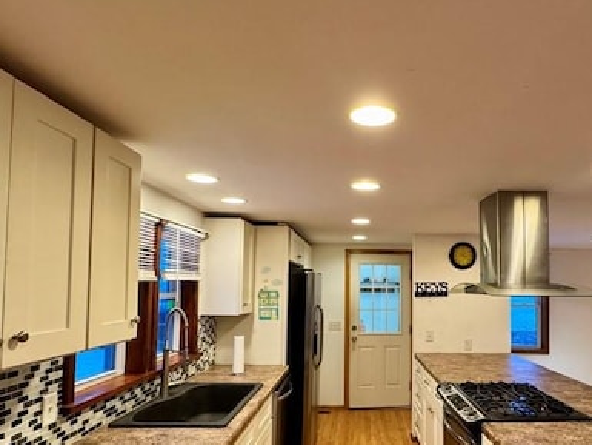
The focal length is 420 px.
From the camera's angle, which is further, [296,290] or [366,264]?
[366,264]

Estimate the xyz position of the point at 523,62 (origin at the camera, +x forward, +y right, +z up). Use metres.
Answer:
(1.04, 0.59, 0.41)

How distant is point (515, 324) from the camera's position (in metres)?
5.27

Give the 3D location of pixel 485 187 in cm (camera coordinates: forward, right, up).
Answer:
(231, 111, 21)

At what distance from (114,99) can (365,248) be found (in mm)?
4340

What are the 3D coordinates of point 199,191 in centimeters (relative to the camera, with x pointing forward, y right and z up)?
(276, -57, 17)

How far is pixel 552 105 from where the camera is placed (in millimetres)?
1256

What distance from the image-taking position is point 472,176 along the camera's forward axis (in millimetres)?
2109

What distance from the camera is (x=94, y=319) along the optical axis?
60.4 inches

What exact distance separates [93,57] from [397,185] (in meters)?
1.58

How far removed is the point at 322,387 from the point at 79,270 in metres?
4.45

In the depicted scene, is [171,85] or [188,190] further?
[188,190]

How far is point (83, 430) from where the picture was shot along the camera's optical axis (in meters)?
1.96

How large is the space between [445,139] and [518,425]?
54.8 inches

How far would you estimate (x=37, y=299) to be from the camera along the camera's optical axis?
1272 mm

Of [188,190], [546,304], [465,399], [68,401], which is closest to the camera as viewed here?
[68,401]

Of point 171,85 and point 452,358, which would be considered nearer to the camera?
point 171,85

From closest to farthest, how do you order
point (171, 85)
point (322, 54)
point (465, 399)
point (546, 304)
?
point (322, 54)
point (171, 85)
point (465, 399)
point (546, 304)

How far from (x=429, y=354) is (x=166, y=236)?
2.68 meters

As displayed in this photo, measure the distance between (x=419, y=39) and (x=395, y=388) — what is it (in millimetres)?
5032

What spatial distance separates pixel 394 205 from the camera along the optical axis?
292 centimetres

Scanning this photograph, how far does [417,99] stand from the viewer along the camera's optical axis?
129 centimetres

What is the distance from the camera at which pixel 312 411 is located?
374cm
